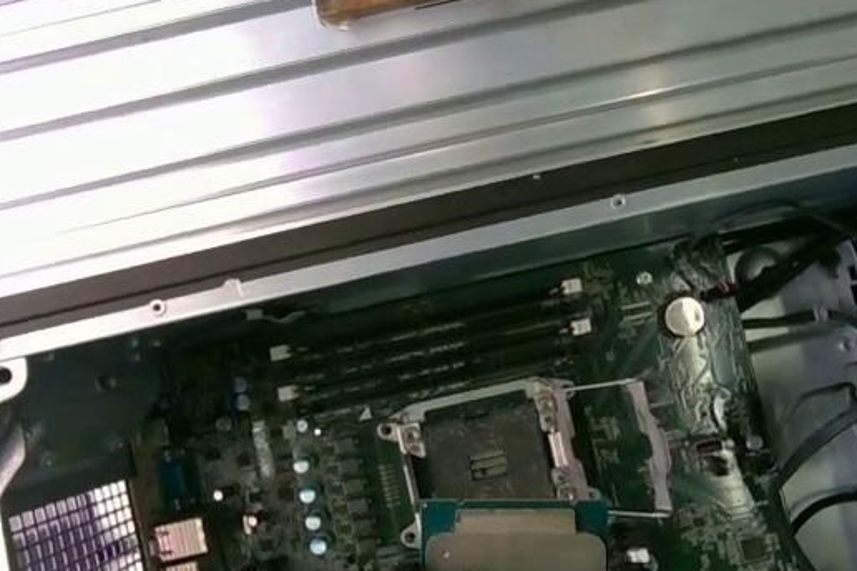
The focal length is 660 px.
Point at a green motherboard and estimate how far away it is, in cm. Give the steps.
Location: (316, 414)
Endpoints: (203, 522), (765, 442)
Span in pixels = √((765 − 203)² + (522 − 442)²) = 568 px
Actual span ≈ 28.2 cm
Distance from the camera = focal length × actual span / span in pixels = 660 × 28.2 / 568 = 32.8 cm
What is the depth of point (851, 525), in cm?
34.5
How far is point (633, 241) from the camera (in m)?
0.324
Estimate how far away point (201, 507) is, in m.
0.324
